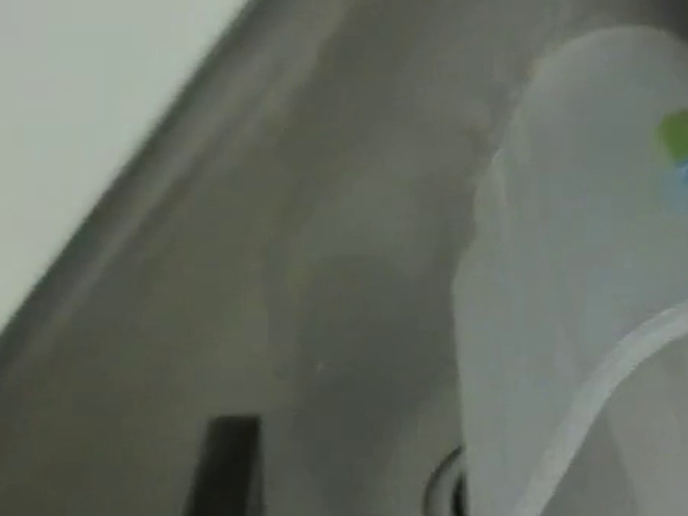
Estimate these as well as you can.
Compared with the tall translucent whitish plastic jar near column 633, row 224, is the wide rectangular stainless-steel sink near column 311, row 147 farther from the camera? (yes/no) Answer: Yes
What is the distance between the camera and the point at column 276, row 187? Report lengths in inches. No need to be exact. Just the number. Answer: 18
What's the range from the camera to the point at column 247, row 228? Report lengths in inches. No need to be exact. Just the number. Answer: 18
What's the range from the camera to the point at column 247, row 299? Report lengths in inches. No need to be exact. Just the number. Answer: 19
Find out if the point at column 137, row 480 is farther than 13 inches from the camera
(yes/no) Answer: Yes
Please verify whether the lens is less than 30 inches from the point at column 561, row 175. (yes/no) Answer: Yes
